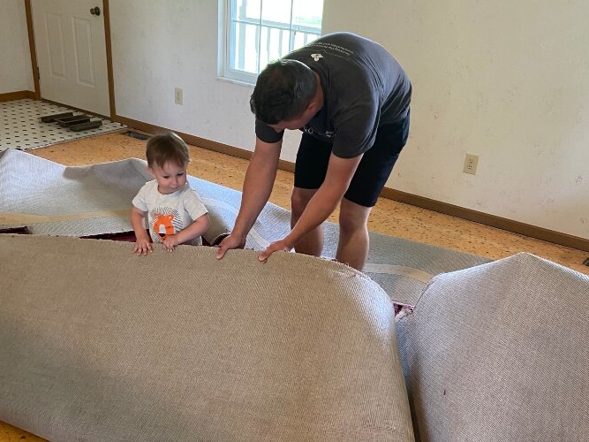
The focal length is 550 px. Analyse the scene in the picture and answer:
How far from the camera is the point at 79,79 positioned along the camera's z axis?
4624 millimetres

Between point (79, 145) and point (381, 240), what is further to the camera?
point (79, 145)

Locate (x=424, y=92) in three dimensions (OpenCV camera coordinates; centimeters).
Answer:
(71, -70, 299)

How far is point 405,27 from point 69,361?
238cm

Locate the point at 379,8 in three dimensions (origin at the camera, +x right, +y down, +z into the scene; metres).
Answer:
(0.46, -1.15, 2.96)

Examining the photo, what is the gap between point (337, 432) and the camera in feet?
3.63

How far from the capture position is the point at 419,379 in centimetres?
123

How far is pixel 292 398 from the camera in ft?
3.88

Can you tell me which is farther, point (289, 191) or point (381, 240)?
point (289, 191)

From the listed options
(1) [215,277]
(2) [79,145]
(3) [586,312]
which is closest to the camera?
(3) [586,312]

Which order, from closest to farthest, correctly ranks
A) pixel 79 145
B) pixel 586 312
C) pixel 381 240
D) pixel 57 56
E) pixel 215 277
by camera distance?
pixel 586 312 → pixel 215 277 → pixel 381 240 → pixel 79 145 → pixel 57 56

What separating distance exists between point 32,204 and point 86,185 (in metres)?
0.31

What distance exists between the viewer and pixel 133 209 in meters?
1.75

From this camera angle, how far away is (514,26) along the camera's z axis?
2.64 meters

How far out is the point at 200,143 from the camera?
4008mm

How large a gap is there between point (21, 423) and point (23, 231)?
2.93 ft

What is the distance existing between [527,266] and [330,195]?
53cm

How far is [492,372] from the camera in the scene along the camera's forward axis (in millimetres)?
1072

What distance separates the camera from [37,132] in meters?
4.10

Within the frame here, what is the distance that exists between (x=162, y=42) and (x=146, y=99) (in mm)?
476

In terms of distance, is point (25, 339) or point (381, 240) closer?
point (25, 339)

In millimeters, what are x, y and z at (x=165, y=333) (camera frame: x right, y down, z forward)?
(-309, 270, 1321)

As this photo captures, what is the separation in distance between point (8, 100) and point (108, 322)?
4.30 metres
